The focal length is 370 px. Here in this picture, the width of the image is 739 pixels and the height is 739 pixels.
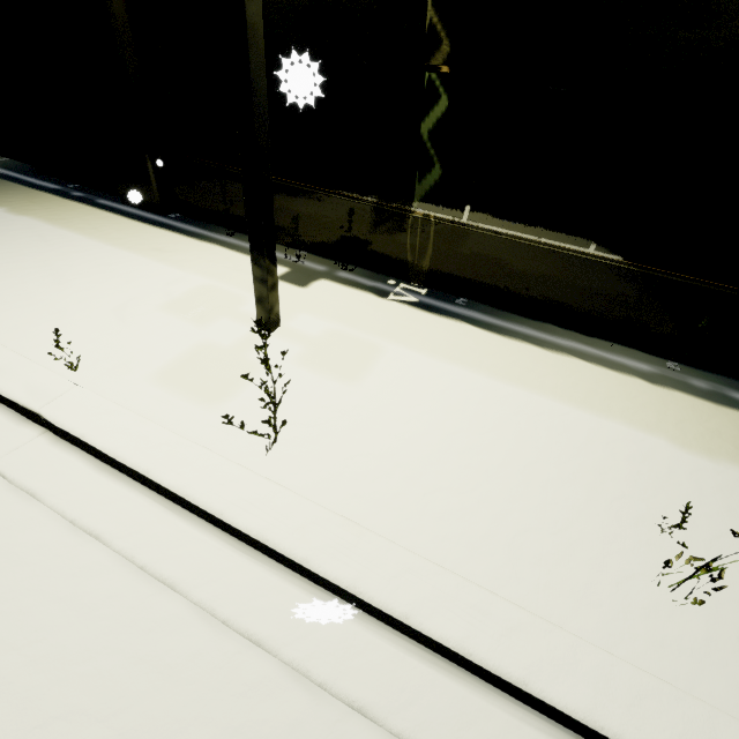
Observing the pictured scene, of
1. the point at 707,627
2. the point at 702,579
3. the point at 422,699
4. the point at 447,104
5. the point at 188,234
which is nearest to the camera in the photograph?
the point at 422,699

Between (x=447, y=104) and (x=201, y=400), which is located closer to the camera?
(x=201, y=400)

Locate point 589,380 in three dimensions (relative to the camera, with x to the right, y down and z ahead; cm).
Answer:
(233, 12, 391)

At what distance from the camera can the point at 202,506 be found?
241cm

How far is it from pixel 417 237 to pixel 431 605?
419cm

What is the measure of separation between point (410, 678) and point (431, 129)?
5002mm

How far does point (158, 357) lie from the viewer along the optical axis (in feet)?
11.5

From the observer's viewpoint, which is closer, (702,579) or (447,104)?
(702,579)

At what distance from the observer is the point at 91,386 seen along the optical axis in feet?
10.2

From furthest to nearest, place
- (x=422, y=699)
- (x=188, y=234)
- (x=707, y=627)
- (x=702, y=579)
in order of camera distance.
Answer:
(x=188, y=234) > (x=702, y=579) > (x=707, y=627) > (x=422, y=699)

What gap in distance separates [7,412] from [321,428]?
2605 millimetres

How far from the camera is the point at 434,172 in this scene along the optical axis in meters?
4.50

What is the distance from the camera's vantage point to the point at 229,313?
4195mm

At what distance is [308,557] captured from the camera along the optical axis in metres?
2.21

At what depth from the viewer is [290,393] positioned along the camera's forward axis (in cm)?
331

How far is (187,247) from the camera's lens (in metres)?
5.44

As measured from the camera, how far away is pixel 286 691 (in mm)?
1945

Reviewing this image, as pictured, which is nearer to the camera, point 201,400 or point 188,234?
point 201,400

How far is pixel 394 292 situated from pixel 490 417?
2.33 m

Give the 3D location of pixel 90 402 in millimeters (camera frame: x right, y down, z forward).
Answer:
(-2235, 264, 2961)

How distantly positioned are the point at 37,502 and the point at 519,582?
327 cm

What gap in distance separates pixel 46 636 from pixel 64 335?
2690mm

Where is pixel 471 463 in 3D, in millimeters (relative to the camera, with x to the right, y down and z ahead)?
(805, 741, 2910)
